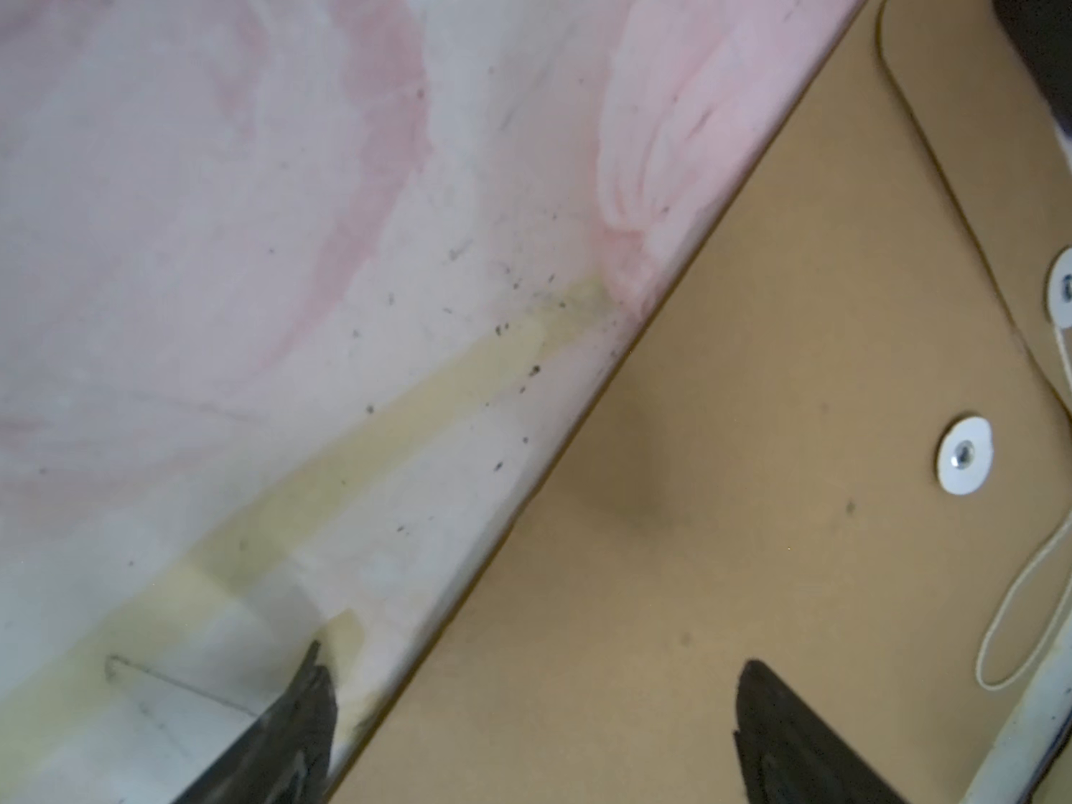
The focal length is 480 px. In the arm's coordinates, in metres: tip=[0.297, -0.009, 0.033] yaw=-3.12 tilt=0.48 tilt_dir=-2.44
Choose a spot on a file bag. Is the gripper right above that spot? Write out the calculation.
File bag: at (714, 560)
Spot straight below the gripper: (508, 640)
Offset right in the image ≈ 0.056 m
Offset up in the image ≈ 0.009 m
Image right, in the arm's axes = (cos(yaw), sin(yaw)) = (cos(-3.12), sin(-3.12)) = (-1.000, -0.022)
Image up, in the arm's axes = (-sin(yaw), cos(yaw)) = (0.022, -1.000)
Move = offset right × image right + offset up × image up = 0.056 × (-1.000, -0.022) + 0.009 × (0.022, -1.000) = (-0.056, -0.010) m
New position = tip + move = (0.297, -0.009) + (-0.056, -0.010) = (0.241, -0.019) m
Length of the move = √((-0.056)² + (-0.010)²) = 0.057 m
Lined up (within 0.02 m)? 0.057 ≥ 0.02, so no
